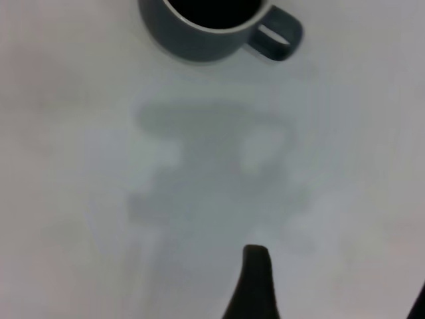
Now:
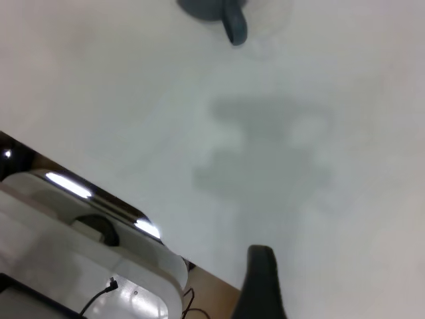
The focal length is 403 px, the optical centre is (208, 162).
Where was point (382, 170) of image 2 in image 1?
[246, 149]
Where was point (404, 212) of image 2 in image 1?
[281, 205]
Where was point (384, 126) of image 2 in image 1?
[244, 86]
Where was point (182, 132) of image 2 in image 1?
out of view
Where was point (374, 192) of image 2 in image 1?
[239, 180]
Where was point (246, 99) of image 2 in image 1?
[28, 51]
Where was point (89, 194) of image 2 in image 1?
out of view
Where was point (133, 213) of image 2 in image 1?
out of view
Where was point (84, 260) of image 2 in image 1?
out of view
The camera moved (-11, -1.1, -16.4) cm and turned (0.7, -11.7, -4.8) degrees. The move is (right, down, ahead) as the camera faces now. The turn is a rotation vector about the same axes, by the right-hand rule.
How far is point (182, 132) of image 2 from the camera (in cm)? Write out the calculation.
In image 1: out of view, so can't triangulate
Depth by eye ≈ 50.4 cm
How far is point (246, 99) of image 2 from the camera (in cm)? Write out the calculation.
In image 1: (28, 51)
Lens distortion: small
With the camera's turn undone = (28, 51) rotated by (-0.7, 11.7, 4.8) degrees = (129, 53)
Parallax in x = 129 − 246 = -117 px
Pixels from centre = 129 − 208 = -79 px
Depth = (focal length × move right − pixels from centre × move ahead) / parallax = (403 × (-11) − (-79) × (-16.4)) / (-117) = (-4433 − 1295.6) / (-117) = -5728.6 / (-117) = 49.0 cm
